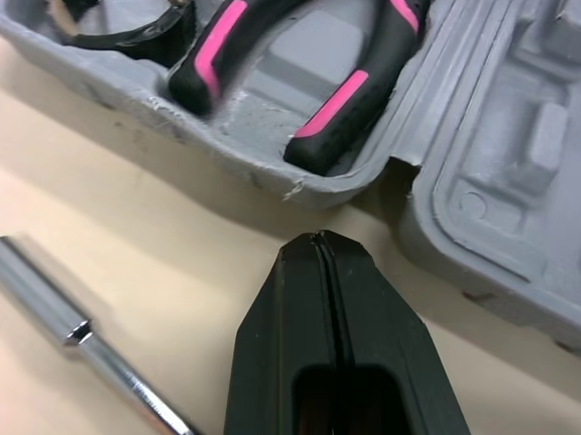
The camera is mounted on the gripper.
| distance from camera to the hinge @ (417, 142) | 9.4 cm |
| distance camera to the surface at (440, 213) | 8.8 cm |
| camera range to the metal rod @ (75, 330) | 9.4 cm |
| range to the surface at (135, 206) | 10.9 cm |
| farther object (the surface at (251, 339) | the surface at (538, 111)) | The surface at (538, 111) |
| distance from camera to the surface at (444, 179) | 9.2 cm |
